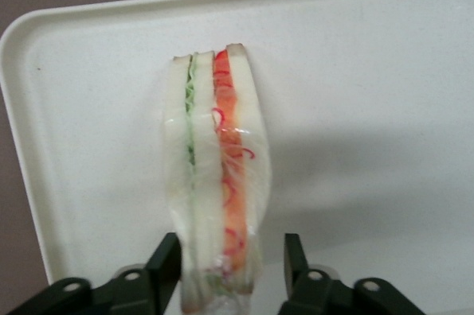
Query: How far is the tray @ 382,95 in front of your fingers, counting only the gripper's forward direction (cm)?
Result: 6.1 cm
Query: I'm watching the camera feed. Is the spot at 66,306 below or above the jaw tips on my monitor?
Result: Below
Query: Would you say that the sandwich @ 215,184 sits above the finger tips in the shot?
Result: Yes
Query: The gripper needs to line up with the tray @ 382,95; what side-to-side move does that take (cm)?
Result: Right: 9.9 cm
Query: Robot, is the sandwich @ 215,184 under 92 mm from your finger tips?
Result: Yes
